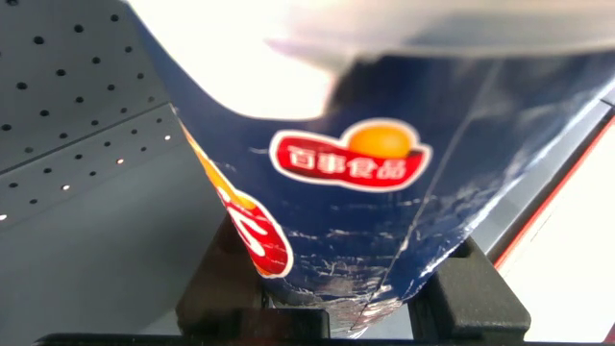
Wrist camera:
Is the point at <8, 250> set back farther from the camera than the point at <232, 309>? Return a boolean.
Answer: True
Give me the range from the camera to the point at <47, 166>. Report lengths in centimetres. Use a full sentence.
Answer: In camera coordinates, the point at <47, 166> has a depth of 26.6 cm.
how far is the point at <116, 147> from the point at <47, 166> in real life
Report lengths in centimetres. Use a full sentence.
Answer: distance from the point at <47, 166> to the point at <116, 147> is roughly 5.6 cm
How distant is the point at <232, 309> from the point at <8, 250>? Report lengths in centimetres. Use a full sentence.
Answer: The vector from the point at <8, 250> to the point at <232, 309> has a length of 31.4 cm.
I'd like to know the distance between the point at <98, 150> and the point at <61, 284>. Report lengths in centimetres. Use a full sentence.
Answer: The actual distance between the point at <98, 150> and the point at <61, 284> is close to 12.0 cm.
Is the point at <510, 308> less than 16 cm away from where the picture was taken? Return a boolean.
Answer: True
